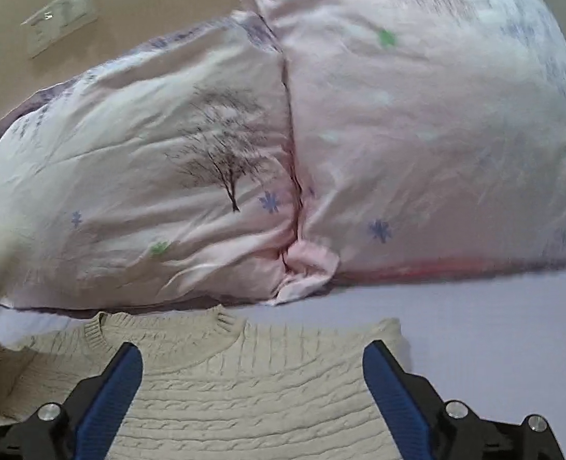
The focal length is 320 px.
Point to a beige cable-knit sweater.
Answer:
(255, 422)

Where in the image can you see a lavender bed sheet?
(539, 366)

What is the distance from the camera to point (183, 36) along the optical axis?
1.055ft

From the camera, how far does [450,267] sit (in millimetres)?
325

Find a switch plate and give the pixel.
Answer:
[61,18]

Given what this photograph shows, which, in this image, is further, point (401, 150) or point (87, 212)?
point (87, 212)

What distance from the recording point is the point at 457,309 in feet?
0.942

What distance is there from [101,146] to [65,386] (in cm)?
27.4

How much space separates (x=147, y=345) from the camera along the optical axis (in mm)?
309

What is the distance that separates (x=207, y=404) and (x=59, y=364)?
211 mm

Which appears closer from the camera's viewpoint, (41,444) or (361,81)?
(41,444)

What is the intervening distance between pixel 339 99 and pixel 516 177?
20.1 cm

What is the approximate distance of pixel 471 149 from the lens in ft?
0.875

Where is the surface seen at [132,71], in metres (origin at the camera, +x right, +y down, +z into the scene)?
(-0.175, -0.199, 0.322)

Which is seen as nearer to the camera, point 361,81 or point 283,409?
point 283,409

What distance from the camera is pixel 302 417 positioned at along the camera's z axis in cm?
21.2

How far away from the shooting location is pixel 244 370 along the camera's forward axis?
262mm

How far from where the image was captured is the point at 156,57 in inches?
12.62

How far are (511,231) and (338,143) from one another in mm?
217

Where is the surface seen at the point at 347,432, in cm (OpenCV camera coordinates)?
(5.0, 14.3, 19.3)
